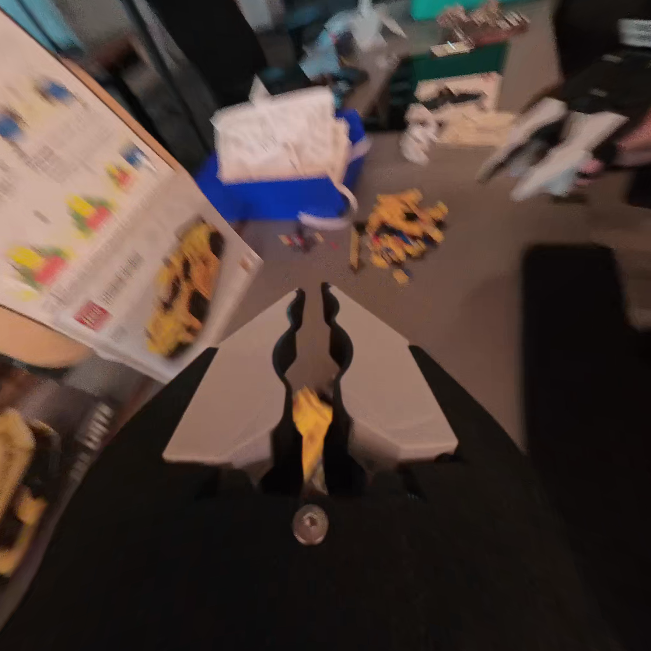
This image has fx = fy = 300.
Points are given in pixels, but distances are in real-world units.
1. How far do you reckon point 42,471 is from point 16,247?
about 25.6 cm
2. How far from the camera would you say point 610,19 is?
about 80.5 cm
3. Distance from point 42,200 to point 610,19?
about 138.3 cm
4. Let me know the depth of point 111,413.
about 42.5 cm
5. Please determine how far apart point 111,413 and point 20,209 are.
about 27.9 cm
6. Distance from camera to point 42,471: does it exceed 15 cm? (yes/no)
yes
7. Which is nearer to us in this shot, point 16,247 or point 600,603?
point 600,603
